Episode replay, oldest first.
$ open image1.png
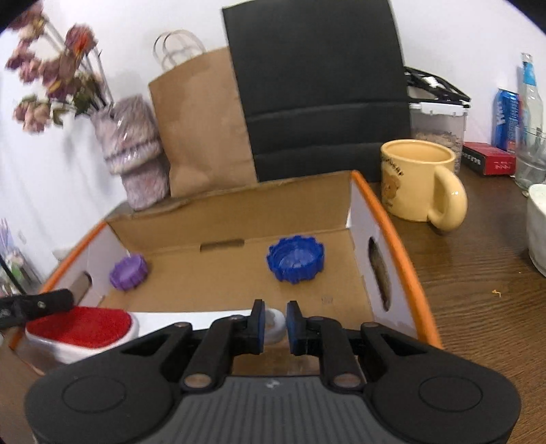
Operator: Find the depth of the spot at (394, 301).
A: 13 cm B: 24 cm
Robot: A
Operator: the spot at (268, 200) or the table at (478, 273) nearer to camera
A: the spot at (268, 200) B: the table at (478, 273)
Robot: B
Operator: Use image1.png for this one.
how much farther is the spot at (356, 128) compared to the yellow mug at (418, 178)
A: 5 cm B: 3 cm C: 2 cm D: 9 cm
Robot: D
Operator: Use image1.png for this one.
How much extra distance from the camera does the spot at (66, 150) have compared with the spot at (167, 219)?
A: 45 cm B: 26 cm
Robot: B
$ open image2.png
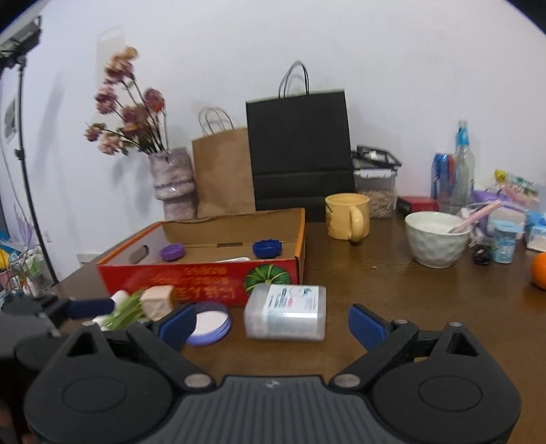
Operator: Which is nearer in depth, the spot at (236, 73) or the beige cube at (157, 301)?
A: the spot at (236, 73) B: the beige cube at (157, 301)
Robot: B
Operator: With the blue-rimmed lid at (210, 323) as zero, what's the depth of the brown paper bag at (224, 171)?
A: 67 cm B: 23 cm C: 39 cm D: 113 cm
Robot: C
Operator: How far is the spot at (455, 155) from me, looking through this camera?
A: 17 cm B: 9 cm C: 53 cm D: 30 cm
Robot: C
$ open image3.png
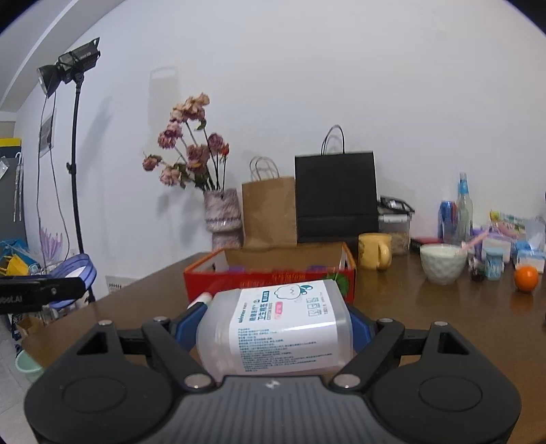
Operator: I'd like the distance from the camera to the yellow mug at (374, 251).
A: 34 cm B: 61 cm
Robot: B
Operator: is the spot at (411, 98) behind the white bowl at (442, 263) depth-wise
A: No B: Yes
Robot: B
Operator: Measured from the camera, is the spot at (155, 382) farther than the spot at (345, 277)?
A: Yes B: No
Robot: B
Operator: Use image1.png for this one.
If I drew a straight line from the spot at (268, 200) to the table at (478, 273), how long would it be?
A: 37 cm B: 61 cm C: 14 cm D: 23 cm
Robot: D
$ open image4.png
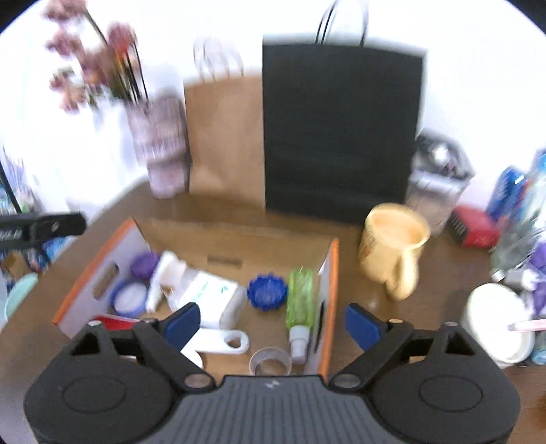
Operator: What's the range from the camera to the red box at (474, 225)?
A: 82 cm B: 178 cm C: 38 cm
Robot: C
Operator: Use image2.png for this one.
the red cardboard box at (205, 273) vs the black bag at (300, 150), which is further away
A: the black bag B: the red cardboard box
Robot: A
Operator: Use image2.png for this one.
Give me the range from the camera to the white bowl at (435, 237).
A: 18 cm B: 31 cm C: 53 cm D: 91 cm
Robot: B
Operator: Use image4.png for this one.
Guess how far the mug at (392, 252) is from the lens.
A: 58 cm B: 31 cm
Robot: B
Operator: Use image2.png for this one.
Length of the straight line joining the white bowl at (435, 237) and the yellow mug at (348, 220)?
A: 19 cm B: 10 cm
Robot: A
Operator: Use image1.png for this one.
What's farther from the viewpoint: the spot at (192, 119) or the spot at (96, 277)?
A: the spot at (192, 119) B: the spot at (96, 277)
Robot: A
